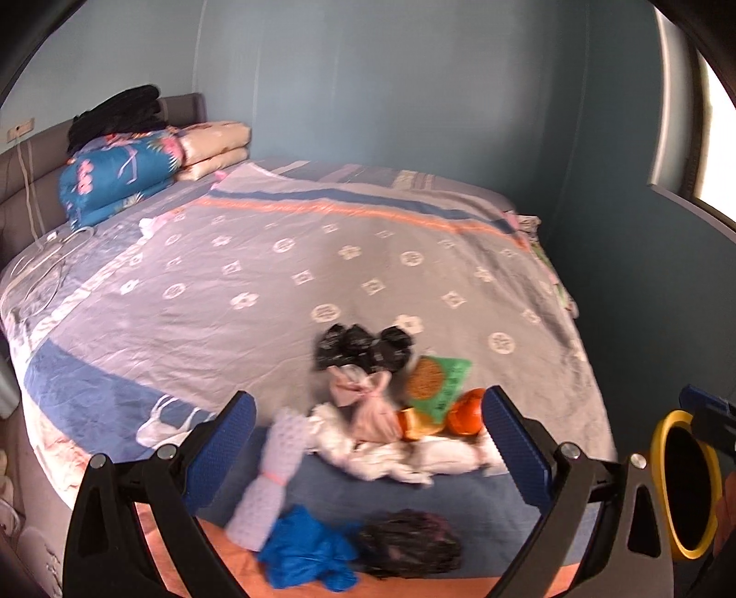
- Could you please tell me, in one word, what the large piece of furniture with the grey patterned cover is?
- Bed
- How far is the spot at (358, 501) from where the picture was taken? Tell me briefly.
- Estimated at 22.9 cm.
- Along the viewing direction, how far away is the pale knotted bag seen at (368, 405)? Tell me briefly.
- 27.7 cm, roughly.
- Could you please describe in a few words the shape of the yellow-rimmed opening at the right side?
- Rounded oval ring
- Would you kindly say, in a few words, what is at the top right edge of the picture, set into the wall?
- A bright window
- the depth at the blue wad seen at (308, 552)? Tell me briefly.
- That's 15.9 cm.
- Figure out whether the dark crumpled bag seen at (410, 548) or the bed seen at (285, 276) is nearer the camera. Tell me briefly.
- the dark crumpled bag
